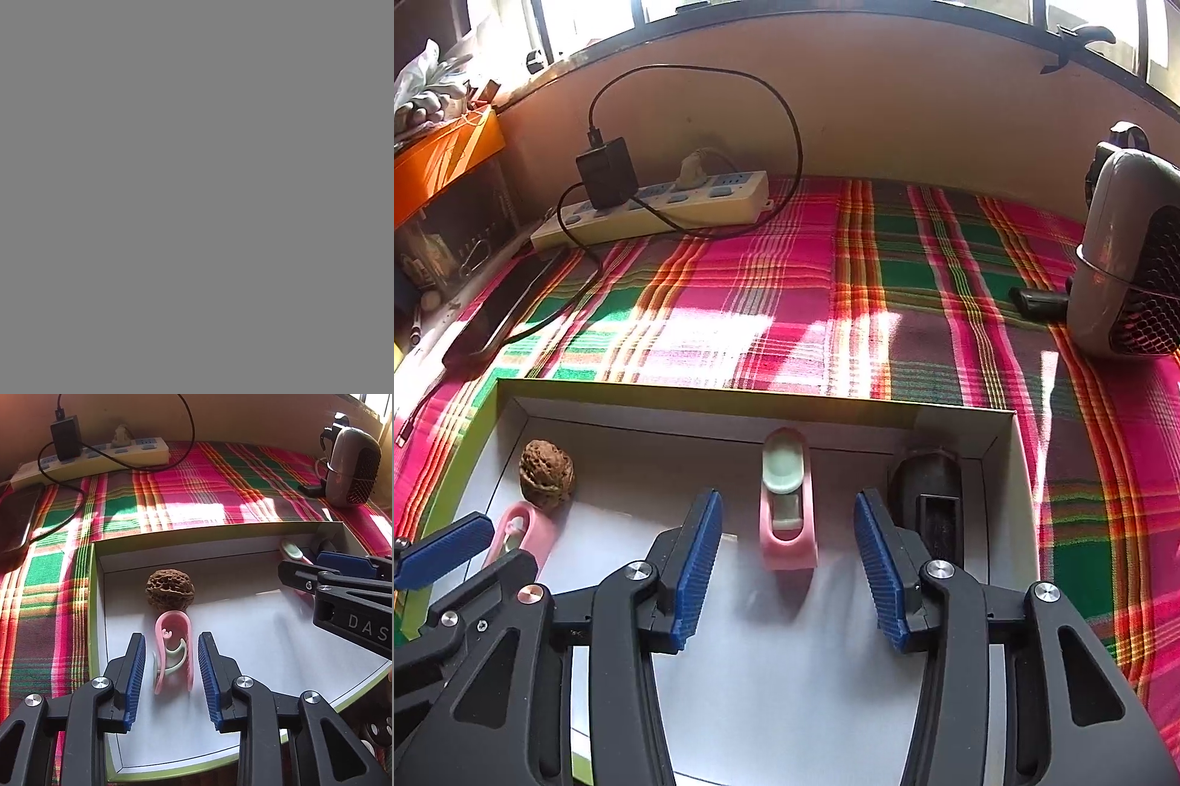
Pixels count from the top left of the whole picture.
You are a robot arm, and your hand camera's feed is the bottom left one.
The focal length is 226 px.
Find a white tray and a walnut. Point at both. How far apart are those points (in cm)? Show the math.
White tray: at (299, 637), depth ≈ 14.6 cm
Walnut: at (170, 592), depth ≈ 13.9 cm
Gap in the image plane ≈ 10.3 cm
Depth gap = 14.6 - 13.9 = 0.7 cm
Total distance = √(gap in the image plane² + depth gap²) = √(10.3² + 0.7²) = 10.3 cm
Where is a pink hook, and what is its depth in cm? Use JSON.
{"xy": [173, 651], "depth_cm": 12.7}
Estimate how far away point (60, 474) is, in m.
0.281
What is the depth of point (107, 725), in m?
0.065
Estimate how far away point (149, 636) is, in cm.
14.7
